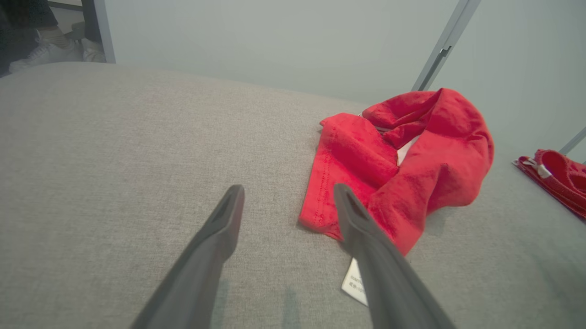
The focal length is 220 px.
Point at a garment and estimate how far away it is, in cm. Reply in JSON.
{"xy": [412, 160], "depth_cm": 20.5}
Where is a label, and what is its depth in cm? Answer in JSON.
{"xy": [354, 283], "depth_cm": 16.4}
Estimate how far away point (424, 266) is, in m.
0.187
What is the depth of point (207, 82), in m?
0.358
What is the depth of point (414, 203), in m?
0.181
